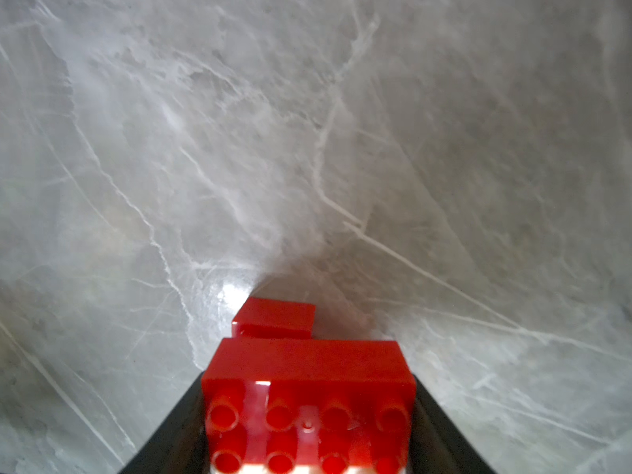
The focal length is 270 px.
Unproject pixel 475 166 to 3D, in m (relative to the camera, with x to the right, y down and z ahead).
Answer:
(0.059, -0.024, 0.100)

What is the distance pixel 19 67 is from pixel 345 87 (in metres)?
0.133

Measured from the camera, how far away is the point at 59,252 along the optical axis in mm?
127

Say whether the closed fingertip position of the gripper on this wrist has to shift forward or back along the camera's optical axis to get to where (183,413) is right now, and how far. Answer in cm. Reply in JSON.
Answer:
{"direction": "back", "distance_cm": 2.2}

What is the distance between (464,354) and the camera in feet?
0.395

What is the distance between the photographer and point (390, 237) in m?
0.110

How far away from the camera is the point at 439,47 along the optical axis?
0.299ft

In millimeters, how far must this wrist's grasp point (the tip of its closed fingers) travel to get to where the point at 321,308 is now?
33

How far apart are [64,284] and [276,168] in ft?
0.406

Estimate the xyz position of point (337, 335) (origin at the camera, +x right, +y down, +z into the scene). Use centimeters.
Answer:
(1.0, 4.3, 12.4)

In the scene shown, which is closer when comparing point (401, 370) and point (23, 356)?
point (401, 370)

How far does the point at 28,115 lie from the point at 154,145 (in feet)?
0.188

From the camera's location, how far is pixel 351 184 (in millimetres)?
106

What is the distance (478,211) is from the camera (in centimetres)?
10.4

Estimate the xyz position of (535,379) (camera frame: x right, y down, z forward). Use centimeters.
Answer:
(9.7, 5.9, 12.0)

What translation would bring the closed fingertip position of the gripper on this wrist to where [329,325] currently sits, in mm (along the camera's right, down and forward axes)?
(8, -12, 28)

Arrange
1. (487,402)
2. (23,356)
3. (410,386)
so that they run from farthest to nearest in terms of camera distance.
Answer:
(23,356) → (487,402) → (410,386)

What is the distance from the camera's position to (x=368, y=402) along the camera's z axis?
3.13 inches

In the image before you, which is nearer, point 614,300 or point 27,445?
point 614,300

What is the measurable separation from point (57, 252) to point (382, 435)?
0.161 m

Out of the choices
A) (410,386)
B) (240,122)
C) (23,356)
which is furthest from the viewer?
(23,356)

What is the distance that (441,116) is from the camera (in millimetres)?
96

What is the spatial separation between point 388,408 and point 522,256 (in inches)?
3.09

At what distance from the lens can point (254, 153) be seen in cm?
10.6

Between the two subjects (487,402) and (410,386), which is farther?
(487,402)

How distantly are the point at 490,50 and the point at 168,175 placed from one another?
0.418 ft

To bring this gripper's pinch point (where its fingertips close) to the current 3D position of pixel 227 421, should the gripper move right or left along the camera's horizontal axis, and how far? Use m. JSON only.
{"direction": "left", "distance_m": 0.024}
